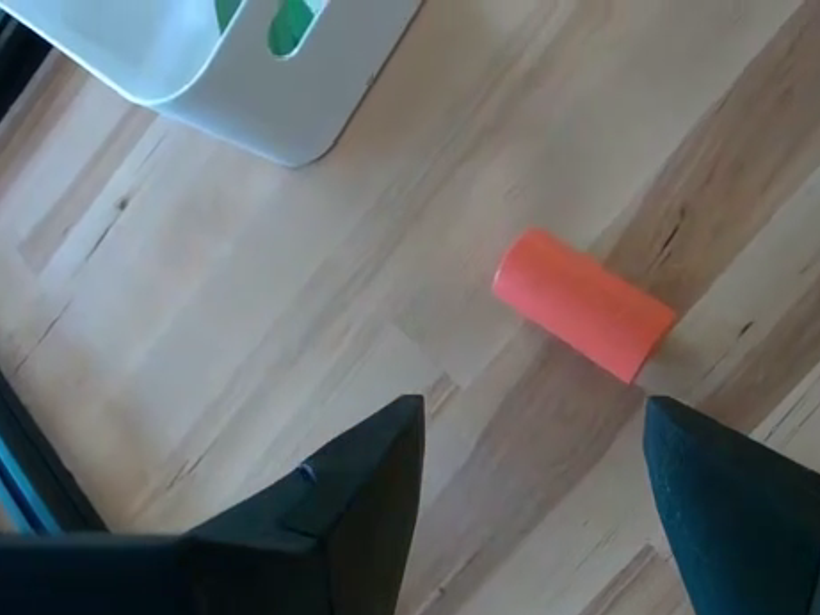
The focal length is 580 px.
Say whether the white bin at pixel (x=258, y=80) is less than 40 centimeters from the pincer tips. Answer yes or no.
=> Yes
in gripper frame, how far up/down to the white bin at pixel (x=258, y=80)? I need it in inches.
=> Up 2.7 inches
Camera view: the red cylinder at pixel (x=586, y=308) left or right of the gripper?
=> Right
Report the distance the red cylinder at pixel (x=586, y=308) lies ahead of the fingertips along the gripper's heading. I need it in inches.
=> 3.6 inches
